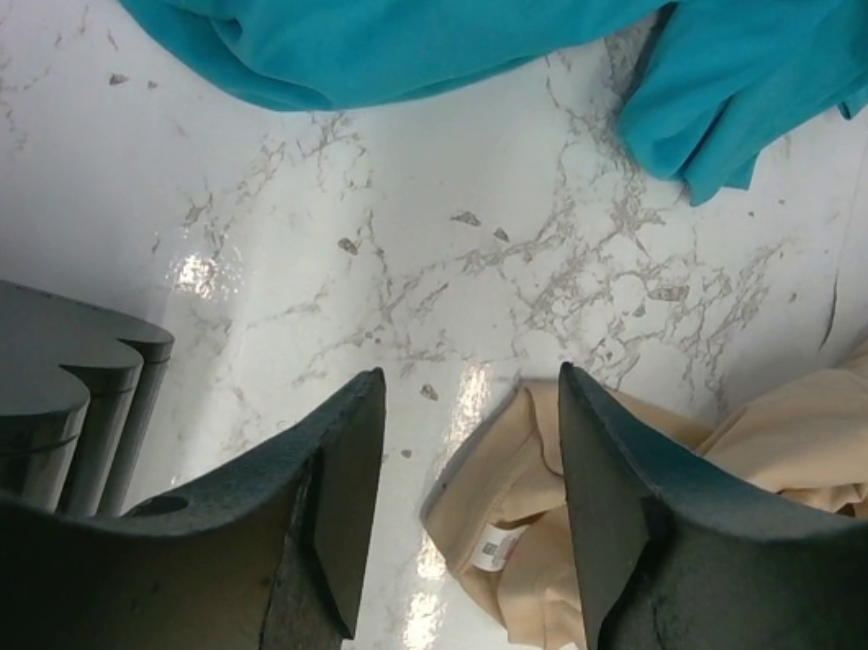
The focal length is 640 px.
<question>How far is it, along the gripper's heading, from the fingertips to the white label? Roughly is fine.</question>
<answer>About 1 inch</answer>
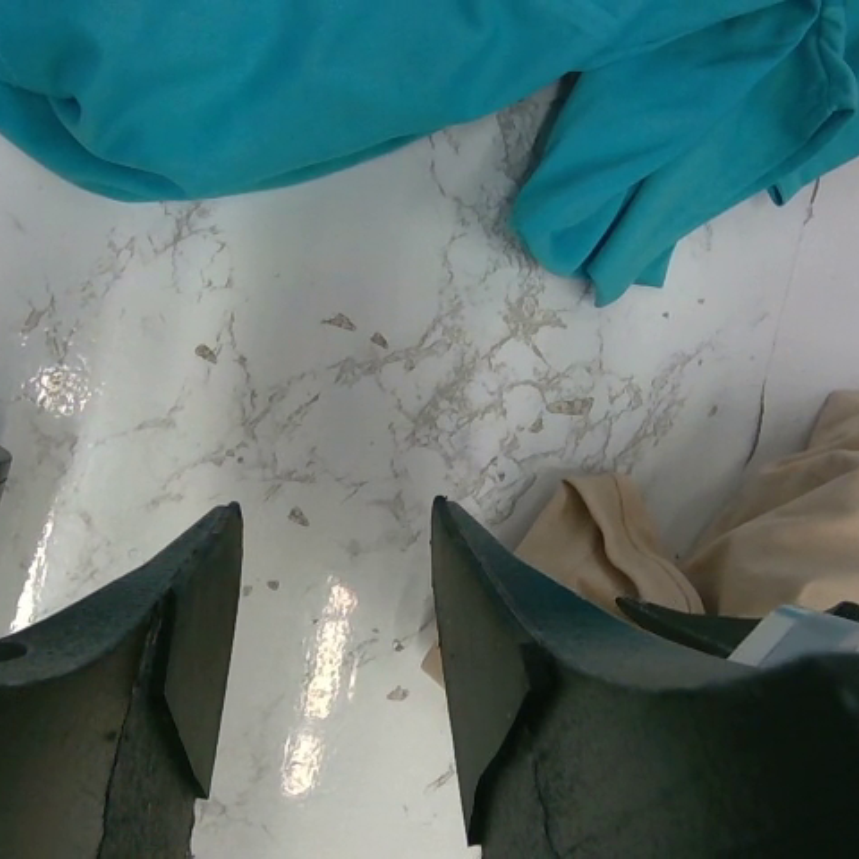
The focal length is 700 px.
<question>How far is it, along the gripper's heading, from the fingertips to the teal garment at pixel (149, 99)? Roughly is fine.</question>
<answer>About 7 inches</answer>
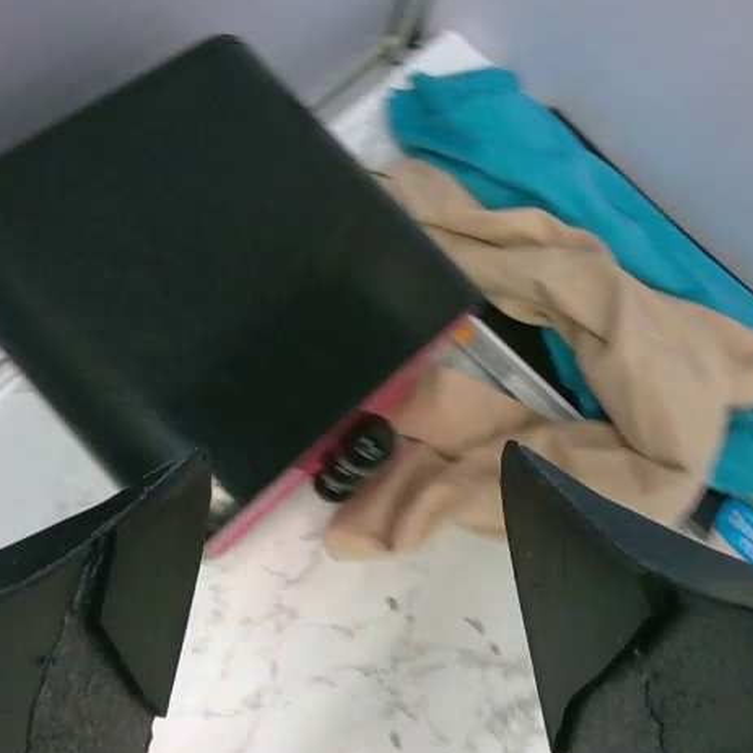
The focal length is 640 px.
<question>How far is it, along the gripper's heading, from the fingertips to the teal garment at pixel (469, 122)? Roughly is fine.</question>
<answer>About 15 inches</answer>
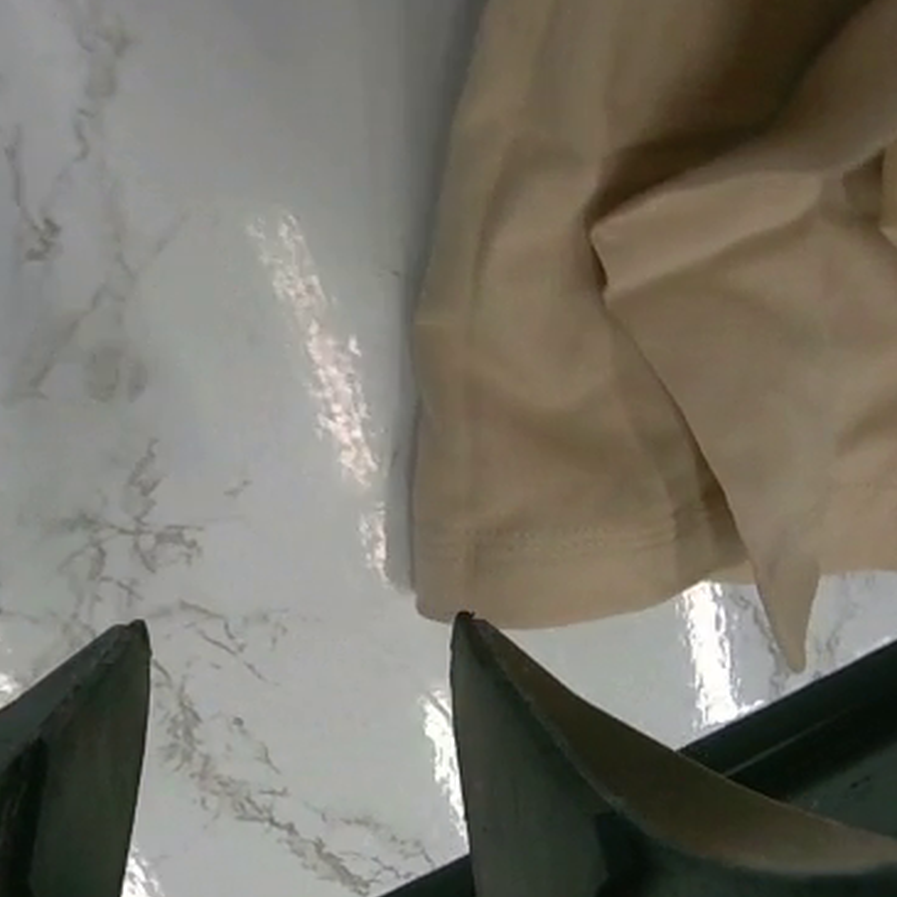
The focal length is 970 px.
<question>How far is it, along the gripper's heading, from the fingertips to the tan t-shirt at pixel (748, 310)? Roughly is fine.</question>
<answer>About 4 inches</answer>
